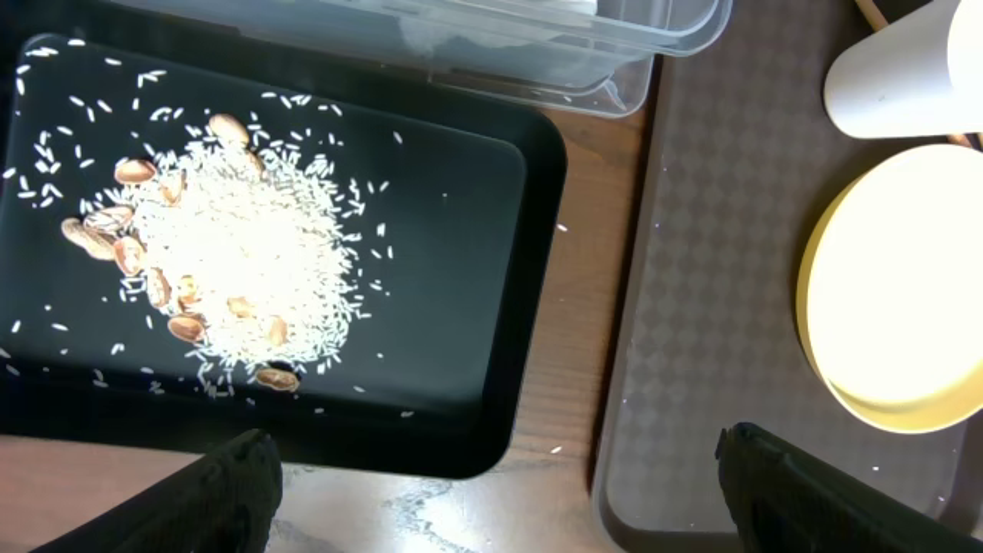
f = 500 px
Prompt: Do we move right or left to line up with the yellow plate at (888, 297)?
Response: right

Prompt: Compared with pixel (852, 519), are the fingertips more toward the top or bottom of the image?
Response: top

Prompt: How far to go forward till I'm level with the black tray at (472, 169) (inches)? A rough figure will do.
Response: 8 inches

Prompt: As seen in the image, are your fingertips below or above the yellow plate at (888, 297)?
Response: below

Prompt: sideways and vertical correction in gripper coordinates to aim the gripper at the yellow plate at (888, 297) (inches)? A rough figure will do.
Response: right by 10 inches and down by 3 inches

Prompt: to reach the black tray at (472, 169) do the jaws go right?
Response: nope

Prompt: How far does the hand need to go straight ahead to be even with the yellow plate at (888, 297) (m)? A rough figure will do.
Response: 0.22 meters

